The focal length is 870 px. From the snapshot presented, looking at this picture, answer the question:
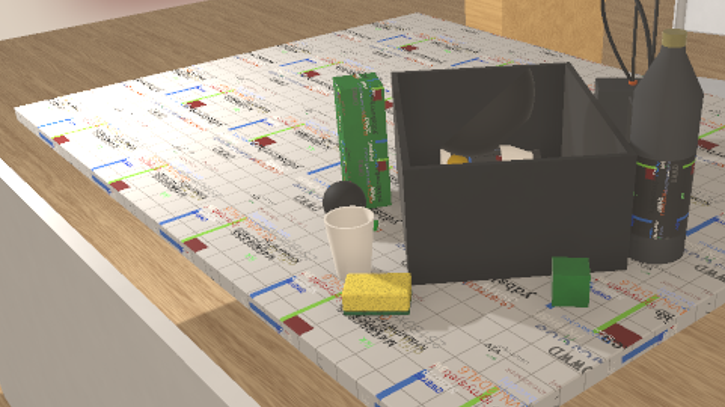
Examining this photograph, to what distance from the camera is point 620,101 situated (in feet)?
4.852

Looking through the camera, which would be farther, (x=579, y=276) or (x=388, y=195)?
(x=388, y=195)

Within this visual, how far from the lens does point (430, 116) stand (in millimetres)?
1477

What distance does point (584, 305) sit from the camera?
3.559 feet

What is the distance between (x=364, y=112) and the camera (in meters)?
1.316

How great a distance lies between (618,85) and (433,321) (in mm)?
648

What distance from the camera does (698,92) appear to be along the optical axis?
1.076m

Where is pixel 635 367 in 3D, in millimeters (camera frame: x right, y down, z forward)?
(662, 395, 2035)

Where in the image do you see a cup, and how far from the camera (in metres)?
(350, 240), 1.151 metres

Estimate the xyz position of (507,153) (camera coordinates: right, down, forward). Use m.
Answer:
(0.239, -0.083, 1.422)

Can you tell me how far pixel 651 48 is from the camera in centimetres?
126.1

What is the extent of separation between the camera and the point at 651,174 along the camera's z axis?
1.115 meters

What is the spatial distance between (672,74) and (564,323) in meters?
0.339

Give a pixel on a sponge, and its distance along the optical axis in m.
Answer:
(377,294), 1.095 m

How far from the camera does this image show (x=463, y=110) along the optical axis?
4.829 feet

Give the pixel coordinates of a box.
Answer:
[364,136]

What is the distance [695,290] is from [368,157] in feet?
1.725

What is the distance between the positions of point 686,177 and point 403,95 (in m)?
0.517

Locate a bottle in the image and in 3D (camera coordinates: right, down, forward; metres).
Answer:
(665, 151), at (0.390, -0.068, 1.095)

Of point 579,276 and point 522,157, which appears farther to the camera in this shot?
point 522,157
